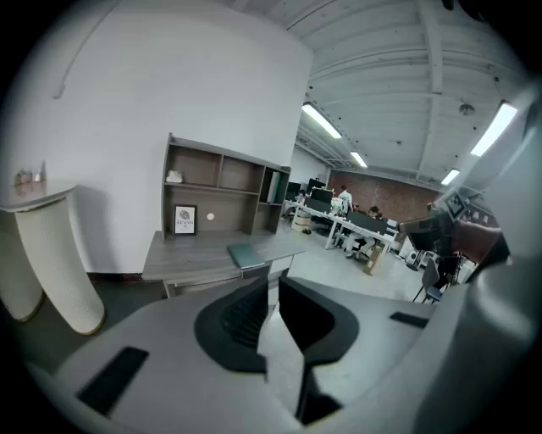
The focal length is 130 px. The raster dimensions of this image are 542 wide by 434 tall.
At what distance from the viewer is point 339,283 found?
165.1cm

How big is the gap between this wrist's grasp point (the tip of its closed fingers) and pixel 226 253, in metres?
0.677

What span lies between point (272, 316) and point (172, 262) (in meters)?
1.024

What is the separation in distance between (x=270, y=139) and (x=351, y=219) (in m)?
2.274

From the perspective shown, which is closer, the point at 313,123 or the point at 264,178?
the point at 264,178

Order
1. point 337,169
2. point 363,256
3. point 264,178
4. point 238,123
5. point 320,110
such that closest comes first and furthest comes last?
point 238,123 < point 264,178 < point 320,110 < point 363,256 < point 337,169

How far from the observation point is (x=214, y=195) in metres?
0.863

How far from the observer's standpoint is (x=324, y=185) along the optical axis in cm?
491.9

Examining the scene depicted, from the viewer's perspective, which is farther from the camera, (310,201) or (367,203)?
(367,203)

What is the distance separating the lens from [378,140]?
2330 millimetres

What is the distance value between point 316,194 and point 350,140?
6.388ft

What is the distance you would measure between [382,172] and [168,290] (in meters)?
6.330

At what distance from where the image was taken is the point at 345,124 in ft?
7.661

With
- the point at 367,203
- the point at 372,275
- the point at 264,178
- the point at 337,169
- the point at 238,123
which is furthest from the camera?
the point at 337,169

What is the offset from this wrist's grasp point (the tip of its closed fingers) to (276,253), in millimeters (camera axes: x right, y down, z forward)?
(22, 199, 728)

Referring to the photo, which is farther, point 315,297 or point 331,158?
point 331,158

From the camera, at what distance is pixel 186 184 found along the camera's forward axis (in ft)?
2.076

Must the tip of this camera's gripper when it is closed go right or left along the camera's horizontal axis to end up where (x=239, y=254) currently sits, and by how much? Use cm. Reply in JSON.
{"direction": "left", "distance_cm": 19.7}

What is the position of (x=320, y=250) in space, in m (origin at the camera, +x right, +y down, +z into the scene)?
(1.072, 0.772, 2.663)

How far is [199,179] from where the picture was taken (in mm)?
768

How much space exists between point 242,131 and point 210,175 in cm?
39.0

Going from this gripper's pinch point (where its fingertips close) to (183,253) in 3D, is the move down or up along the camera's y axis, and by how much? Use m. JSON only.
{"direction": "down", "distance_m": 0.149}

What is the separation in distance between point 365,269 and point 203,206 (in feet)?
9.144

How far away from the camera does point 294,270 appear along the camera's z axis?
1.818 meters

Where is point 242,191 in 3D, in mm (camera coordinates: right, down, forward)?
(-200, -161, 844)

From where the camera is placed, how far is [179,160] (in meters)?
0.653

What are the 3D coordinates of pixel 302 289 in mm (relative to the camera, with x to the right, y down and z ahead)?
(20, 49, 76)
